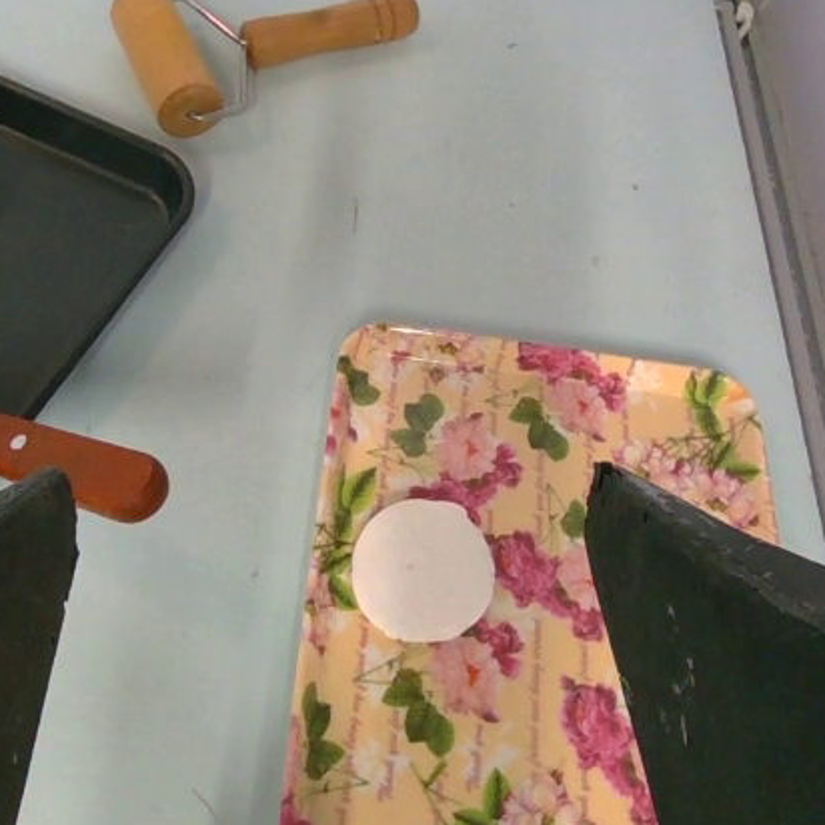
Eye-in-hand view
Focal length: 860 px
The camera sees the floral tray at a depth of 14 in.
In the real scene, the red-brown handle at [11, 447] and the round white dough disc at [423, 577] are separated by 7 in, point to point.
